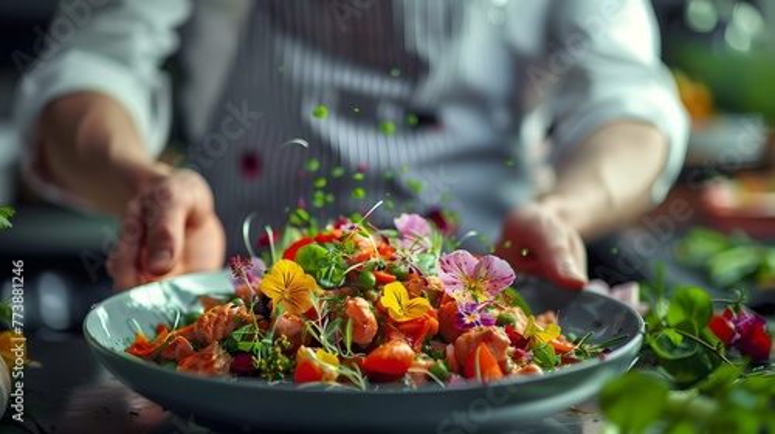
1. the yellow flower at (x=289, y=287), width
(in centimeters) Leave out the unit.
3.1
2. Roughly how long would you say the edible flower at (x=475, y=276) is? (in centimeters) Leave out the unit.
4.3
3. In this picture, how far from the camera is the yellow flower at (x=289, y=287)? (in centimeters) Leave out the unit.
87.3
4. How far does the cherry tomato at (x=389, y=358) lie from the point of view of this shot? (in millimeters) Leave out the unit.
823
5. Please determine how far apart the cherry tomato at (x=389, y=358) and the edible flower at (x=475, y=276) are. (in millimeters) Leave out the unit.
89
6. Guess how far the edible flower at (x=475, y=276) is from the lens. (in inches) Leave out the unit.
34.8
